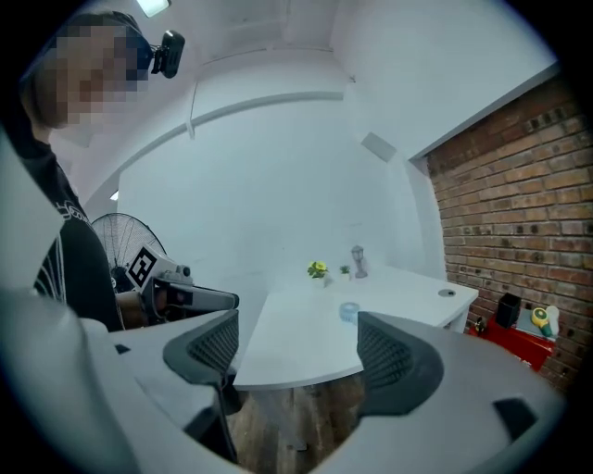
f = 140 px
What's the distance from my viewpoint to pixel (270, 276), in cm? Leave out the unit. 82
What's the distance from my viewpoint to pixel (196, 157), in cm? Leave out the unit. 79
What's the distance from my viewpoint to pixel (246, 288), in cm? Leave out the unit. 81
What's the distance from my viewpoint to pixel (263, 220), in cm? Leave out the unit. 82
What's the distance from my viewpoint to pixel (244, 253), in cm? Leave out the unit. 81
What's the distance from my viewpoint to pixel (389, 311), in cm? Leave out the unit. 39
